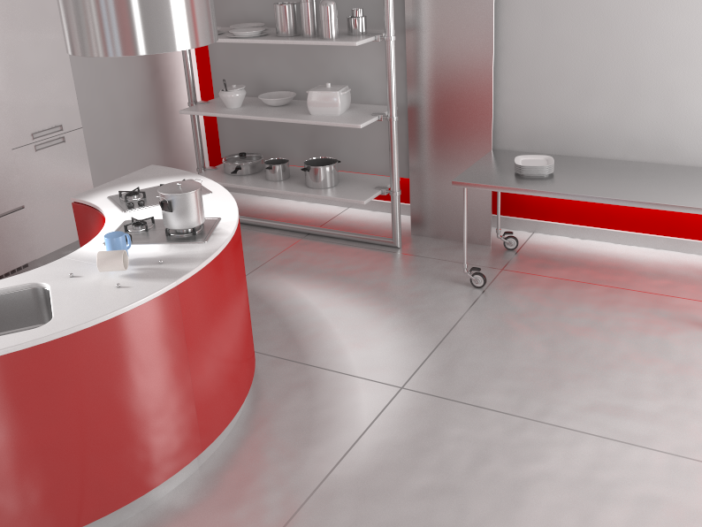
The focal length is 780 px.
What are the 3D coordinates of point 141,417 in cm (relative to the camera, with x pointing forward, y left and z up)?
(296, 79, -58)

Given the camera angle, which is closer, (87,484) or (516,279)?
(87,484)

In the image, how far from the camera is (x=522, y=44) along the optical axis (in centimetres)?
480

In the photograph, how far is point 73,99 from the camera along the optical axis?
5.40m

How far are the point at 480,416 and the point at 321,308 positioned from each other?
1391 mm

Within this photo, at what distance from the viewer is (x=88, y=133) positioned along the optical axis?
219 inches

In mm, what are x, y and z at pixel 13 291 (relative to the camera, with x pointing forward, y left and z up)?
(3009, 1289, -106)

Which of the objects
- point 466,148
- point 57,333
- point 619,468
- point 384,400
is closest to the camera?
point 57,333

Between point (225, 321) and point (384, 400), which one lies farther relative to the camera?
point (384, 400)

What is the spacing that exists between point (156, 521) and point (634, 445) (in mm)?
1971

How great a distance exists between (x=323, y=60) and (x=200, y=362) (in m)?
3.00

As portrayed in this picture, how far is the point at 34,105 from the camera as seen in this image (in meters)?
5.13

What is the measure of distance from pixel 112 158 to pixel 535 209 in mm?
3105

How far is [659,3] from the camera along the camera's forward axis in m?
4.34

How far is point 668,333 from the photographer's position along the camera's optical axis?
4149mm

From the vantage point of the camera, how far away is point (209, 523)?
3032 mm

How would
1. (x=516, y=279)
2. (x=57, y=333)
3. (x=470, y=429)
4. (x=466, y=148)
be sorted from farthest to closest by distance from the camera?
1. (x=466, y=148)
2. (x=516, y=279)
3. (x=470, y=429)
4. (x=57, y=333)

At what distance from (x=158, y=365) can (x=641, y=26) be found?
330 cm

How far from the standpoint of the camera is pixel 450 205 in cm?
539

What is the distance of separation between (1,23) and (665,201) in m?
4.04

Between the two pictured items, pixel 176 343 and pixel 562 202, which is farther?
pixel 562 202

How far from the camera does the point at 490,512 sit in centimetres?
300

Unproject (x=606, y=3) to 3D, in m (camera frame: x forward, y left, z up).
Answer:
(4.48, -1.47, 1.50)
